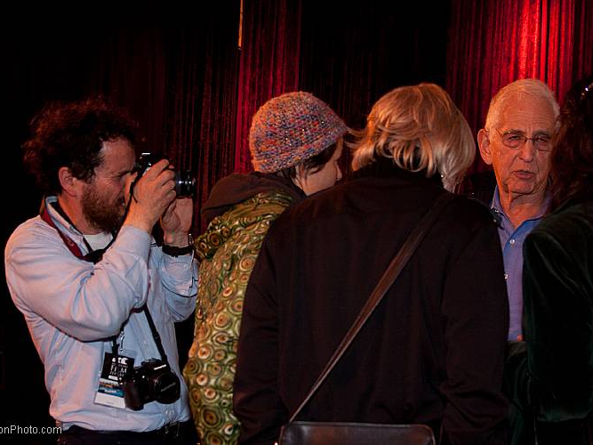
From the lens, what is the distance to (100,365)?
2199 mm

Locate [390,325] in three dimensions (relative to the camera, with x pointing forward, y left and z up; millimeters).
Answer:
(1577, -201, -219)

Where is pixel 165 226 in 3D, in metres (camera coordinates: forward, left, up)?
(2.53, 0.45, -0.01)

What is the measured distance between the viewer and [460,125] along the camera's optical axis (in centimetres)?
173

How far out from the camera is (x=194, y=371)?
73.0 inches

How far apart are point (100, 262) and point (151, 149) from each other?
19.7 ft

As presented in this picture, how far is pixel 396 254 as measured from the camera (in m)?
1.56

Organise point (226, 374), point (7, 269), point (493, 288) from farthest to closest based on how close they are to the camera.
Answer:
point (7, 269), point (226, 374), point (493, 288)

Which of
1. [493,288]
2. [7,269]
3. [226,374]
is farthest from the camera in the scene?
[7,269]

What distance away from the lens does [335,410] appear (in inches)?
64.4

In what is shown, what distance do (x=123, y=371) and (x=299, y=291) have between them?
0.76 metres

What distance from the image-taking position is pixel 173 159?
7894 mm

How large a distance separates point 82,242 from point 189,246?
15.2 inches

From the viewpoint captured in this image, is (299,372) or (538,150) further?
(538,150)

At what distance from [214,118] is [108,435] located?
5.94 metres

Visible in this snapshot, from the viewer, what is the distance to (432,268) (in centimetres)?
155

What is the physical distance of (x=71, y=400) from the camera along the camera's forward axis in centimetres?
215

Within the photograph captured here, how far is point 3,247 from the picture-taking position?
7588 millimetres

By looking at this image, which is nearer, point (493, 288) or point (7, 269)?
point (493, 288)

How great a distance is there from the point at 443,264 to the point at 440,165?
0.84 feet

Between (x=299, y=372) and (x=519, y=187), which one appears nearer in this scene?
(x=299, y=372)

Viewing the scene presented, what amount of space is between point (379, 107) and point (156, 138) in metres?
6.51

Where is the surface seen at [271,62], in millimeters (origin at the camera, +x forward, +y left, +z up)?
(7164, 241, 1543)
